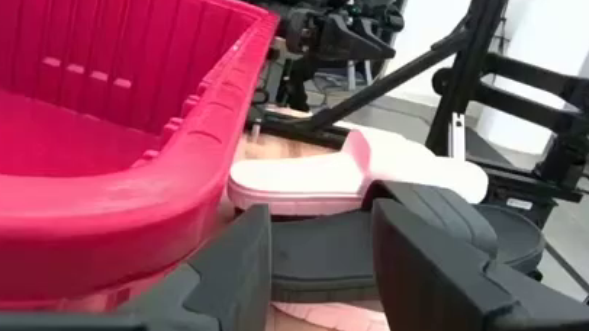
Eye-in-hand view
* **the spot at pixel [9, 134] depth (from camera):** 519 millimetres.
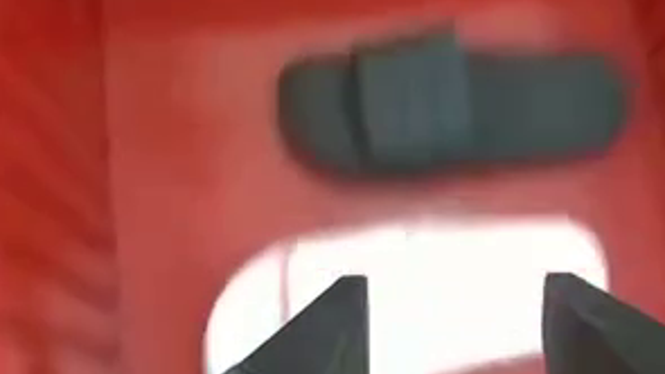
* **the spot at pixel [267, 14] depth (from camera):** 543 millimetres.
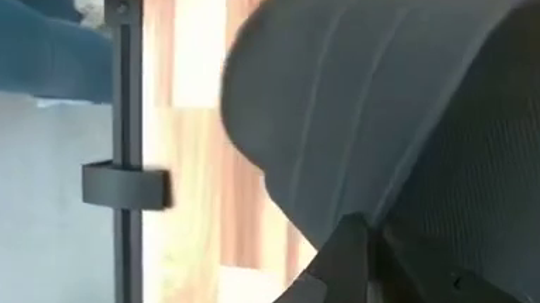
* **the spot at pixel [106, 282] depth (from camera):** 1385 millimetres.
